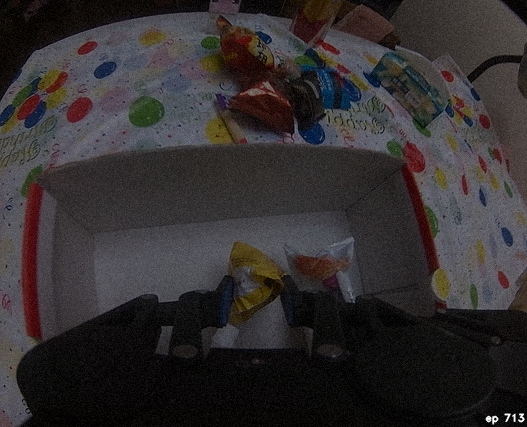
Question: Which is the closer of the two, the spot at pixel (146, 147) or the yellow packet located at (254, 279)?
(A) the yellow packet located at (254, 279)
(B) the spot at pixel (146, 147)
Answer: A

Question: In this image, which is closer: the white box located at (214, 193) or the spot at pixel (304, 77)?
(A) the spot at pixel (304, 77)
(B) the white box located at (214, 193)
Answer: B

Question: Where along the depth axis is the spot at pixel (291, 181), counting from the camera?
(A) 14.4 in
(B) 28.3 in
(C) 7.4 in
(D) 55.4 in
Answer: C

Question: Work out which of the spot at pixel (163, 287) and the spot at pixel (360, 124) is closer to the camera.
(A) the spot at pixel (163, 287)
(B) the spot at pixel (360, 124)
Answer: A

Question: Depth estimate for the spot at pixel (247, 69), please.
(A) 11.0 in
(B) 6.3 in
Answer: A

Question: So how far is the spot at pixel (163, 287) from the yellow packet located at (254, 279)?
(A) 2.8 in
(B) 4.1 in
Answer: B

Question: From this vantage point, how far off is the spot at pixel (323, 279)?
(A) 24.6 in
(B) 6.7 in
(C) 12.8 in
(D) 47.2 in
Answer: B

